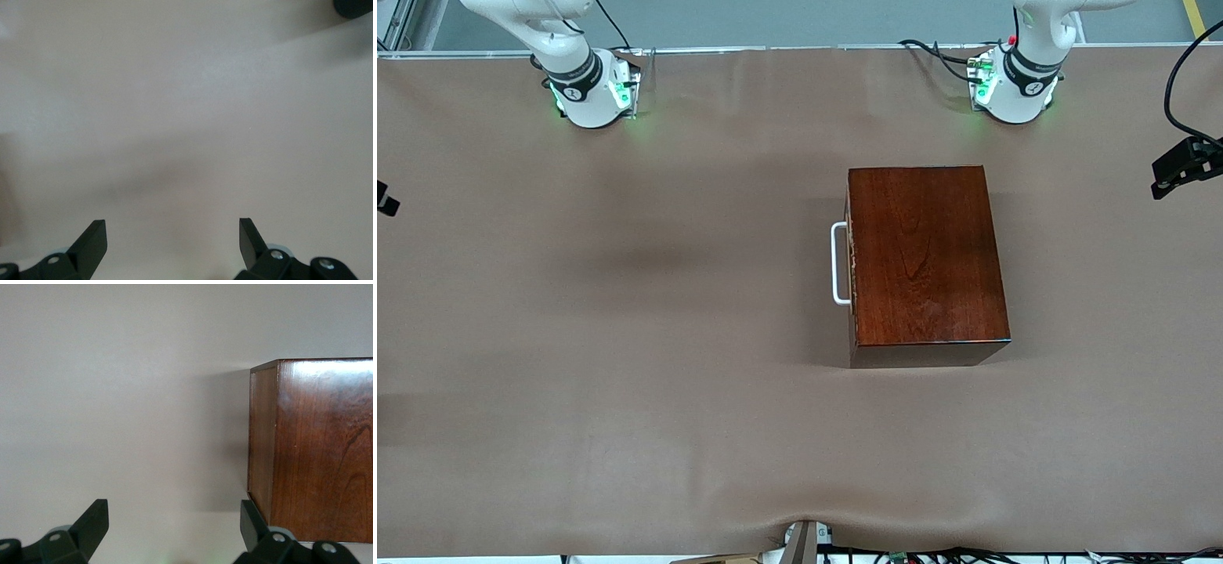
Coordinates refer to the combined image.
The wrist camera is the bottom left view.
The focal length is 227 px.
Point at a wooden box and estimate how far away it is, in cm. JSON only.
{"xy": [315, 453], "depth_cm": 40.3}
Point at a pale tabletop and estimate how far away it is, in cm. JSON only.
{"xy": [116, 400], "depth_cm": 61.9}
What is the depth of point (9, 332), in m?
0.60
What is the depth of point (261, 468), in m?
0.49
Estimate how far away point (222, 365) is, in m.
0.59
